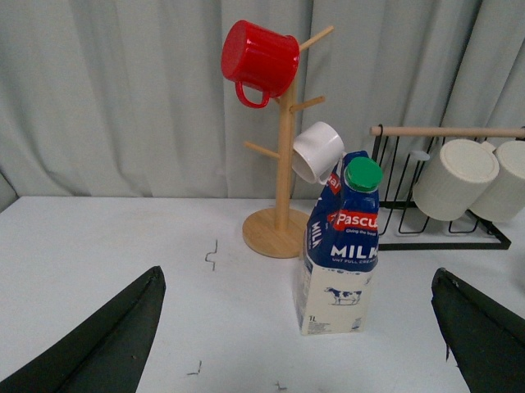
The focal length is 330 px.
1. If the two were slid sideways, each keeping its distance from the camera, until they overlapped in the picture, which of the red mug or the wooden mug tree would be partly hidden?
the wooden mug tree
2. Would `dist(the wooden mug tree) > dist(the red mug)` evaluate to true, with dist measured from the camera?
yes
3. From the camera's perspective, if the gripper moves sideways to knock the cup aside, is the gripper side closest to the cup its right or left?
right
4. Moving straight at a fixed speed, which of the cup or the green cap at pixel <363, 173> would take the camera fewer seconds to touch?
the green cap
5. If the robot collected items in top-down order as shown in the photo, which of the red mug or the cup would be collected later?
the cup
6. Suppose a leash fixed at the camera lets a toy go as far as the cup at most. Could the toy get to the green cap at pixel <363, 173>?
yes
